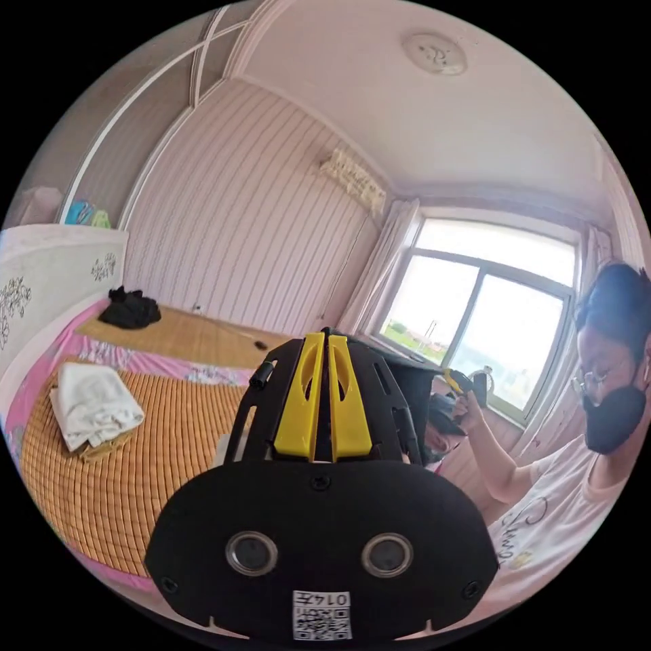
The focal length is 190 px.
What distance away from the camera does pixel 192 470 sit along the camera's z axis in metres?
0.438

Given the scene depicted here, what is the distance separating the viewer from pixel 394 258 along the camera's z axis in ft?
6.911

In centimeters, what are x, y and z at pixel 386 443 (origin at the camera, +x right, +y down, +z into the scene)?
(2.1, 4.0, 6.1)

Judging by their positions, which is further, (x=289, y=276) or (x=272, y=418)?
(x=289, y=276)

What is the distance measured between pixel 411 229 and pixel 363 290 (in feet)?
3.324

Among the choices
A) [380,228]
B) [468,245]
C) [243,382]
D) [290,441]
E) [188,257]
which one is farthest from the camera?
[380,228]

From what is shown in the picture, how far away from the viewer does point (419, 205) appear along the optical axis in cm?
187.8

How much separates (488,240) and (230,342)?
2.777 m

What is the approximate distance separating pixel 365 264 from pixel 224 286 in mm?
1671

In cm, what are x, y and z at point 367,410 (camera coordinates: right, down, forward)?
(1.7, 3.2, 7.3)

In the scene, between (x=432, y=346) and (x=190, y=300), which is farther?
(x=432, y=346)

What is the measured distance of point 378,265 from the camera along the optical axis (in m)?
2.198

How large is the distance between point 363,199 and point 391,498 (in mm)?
2370

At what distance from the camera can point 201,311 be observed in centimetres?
156.8

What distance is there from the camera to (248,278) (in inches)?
66.24

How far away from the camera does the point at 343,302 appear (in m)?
2.421

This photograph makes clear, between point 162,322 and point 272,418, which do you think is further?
point 162,322

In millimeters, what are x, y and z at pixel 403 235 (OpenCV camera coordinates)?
(911, -1143, 1993)

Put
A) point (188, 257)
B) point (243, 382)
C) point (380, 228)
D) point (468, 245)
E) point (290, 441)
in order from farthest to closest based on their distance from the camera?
point (380, 228) → point (468, 245) → point (188, 257) → point (243, 382) → point (290, 441)

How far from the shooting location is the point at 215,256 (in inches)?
56.52

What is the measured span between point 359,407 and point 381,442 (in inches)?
0.66

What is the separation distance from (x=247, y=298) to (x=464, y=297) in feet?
7.485

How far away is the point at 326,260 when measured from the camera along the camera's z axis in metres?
2.028
